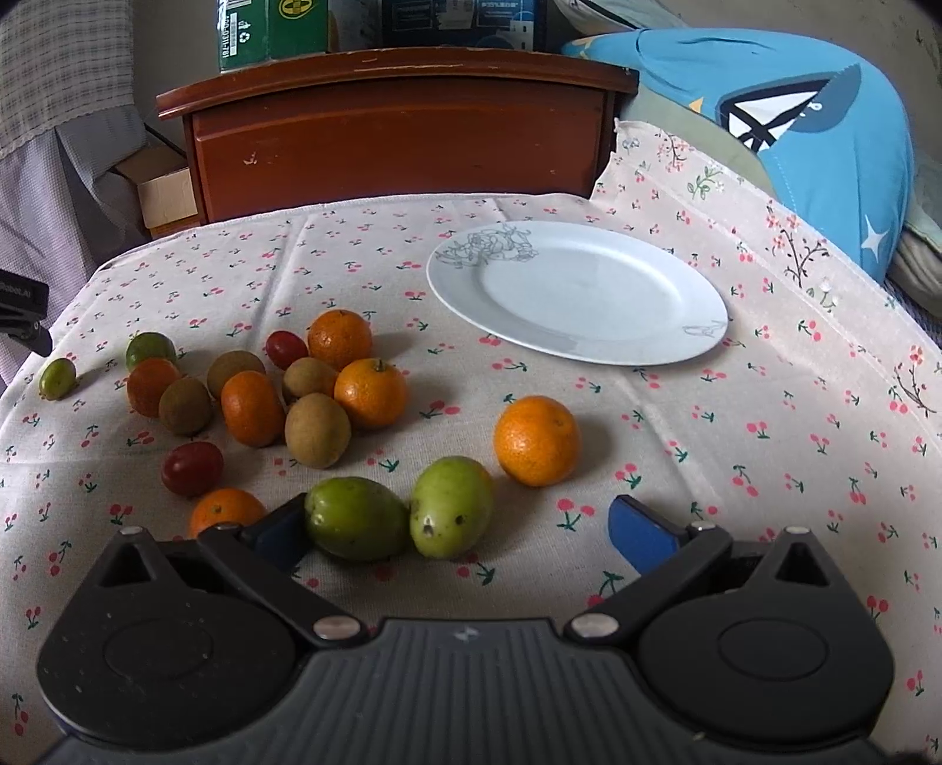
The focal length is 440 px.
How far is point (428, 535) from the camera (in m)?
0.13
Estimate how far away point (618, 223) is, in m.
0.40
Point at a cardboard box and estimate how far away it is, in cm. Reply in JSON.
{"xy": [515, 25], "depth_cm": 44.7}
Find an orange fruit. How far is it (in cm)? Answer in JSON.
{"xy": [537, 442], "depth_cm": 15.4}
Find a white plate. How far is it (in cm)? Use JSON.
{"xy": [567, 290], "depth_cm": 28.5}
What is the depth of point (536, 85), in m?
0.36
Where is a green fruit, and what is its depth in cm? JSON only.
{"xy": [453, 495], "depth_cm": 13.6}
